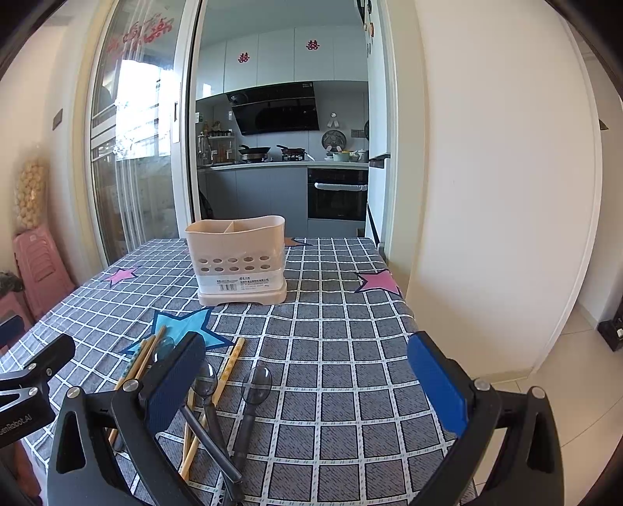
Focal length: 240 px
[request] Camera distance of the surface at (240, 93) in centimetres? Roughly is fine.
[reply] Somewhere near 189 cm.
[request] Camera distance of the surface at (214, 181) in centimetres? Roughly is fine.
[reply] Somewhere near 213 cm.
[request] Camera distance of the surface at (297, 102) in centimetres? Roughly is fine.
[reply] Somewhere near 200 cm.
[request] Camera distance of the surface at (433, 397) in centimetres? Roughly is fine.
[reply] Somewhere near 7 cm.
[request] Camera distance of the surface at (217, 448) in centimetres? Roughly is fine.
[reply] Somewhere near 15 cm.
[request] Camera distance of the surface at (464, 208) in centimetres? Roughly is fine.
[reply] Somewhere near 41 cm.
